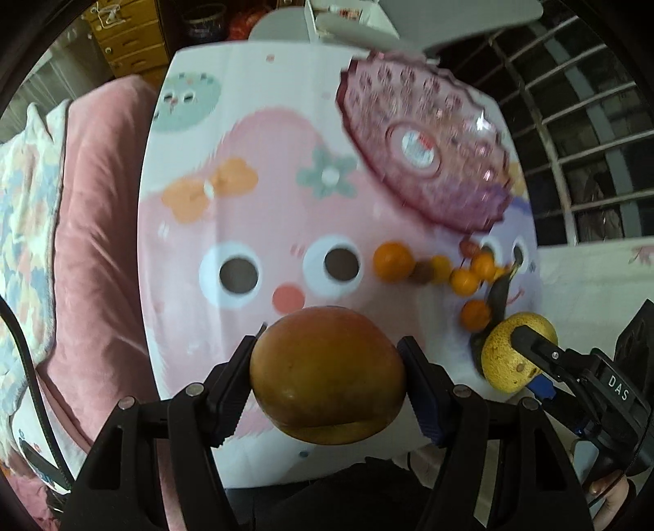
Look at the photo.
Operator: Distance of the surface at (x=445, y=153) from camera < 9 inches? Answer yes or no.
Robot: no
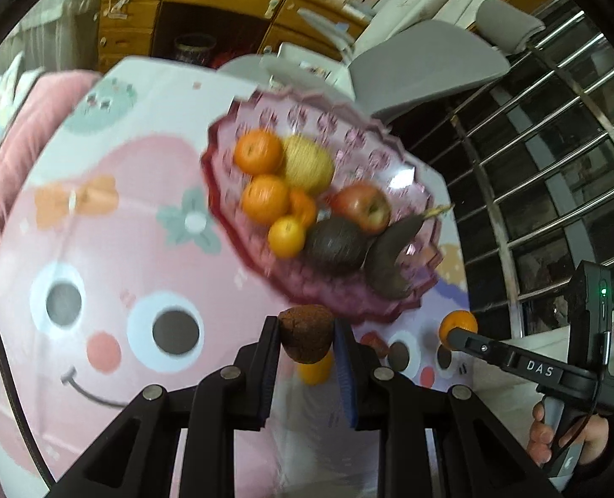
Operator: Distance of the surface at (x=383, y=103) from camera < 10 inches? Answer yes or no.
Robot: no
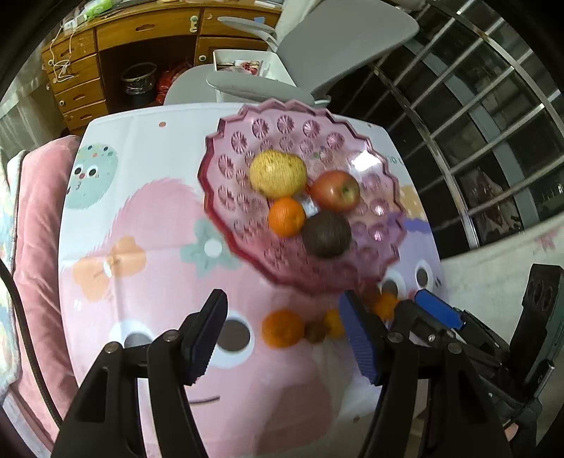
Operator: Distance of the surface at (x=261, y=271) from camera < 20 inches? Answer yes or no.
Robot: yes
